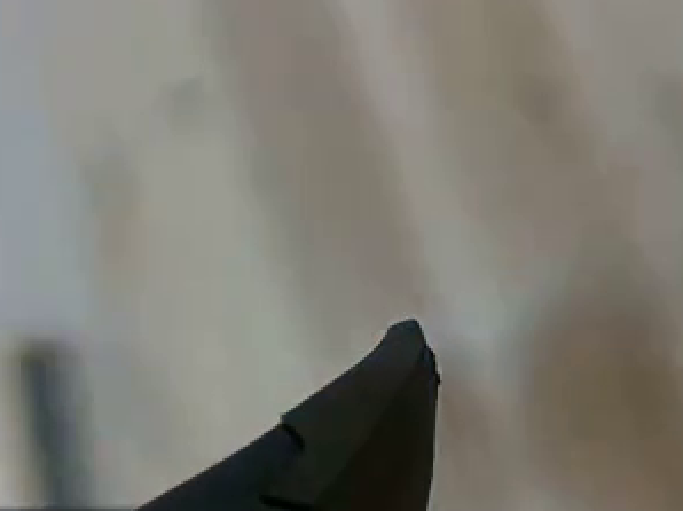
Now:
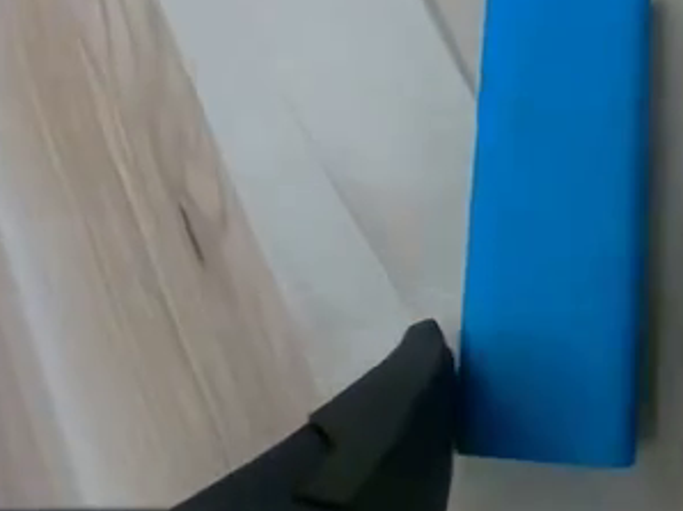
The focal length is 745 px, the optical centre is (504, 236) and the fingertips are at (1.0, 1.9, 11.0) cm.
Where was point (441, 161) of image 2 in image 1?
out of view
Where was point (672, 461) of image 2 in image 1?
out of view
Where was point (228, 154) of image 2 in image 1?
[569, 45]
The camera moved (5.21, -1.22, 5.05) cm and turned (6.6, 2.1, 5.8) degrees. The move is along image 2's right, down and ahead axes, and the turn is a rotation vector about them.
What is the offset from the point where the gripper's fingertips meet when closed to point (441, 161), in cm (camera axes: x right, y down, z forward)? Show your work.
Same point in image 1: out of view, so can't triangulate
Depth ≈ 12.3 cm
Right of the camera = (x - centre x) * depth / focal length = (441 - 504) * 12.3 / 745 = -1.0 cm
Down from the camera = (y - centre y) * depth / focal length = (161 - 236) * 12.3 / 745 = -1.2 cm
From the fingertips = (right, down, depth) - fingertips = (-1.0, -1.2, 12.3) - (1.0, 1.9, 11.0) = (-2.0, -3.1, 1.3) cm
Between the fingers? no
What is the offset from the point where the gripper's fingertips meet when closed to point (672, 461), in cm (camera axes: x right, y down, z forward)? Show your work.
Same point in image 1: out of view, so can't triangulate
Depth ≈ 10.9 cm
Right of the camera = (x - centre x) * depth / focal length = (672 - 504) * 10.9 / 745 = 2.5 cm
Down from the camera = (y - centre y) * depth / focal length = (461 - 236) * 10.9 / 745 = 3.3 cm
From the fingertips = (right, down, depth) - fingertips = (2.5, 3.3, 10.9) - (1.0, 1.9, 11.0) = (1.5, 1.4, -0.1) cm
Between the fingers? maybe
